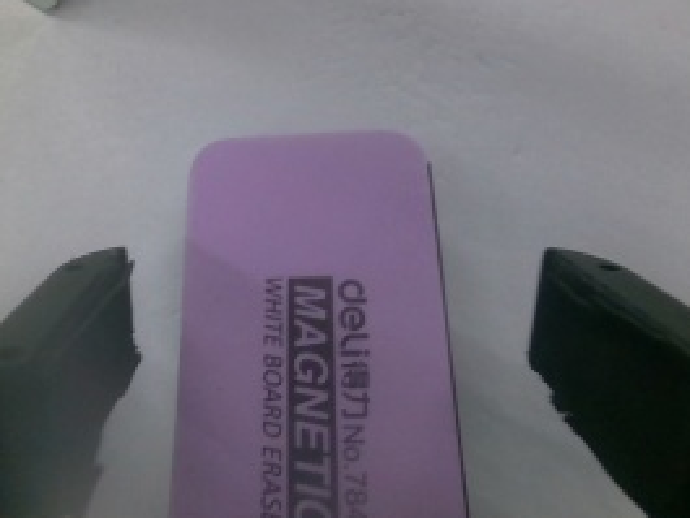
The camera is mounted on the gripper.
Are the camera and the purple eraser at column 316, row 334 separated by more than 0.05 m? Yes.
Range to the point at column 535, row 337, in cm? It's about 9.8 cm away.
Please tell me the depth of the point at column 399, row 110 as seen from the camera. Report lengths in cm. Maybe 15.6 cm.
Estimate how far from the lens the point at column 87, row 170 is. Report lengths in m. 0.147 m.
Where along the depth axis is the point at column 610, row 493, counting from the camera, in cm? It's 12.8 cm away.
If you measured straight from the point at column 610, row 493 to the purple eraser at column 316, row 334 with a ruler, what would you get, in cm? Looks like 7.4 cm.
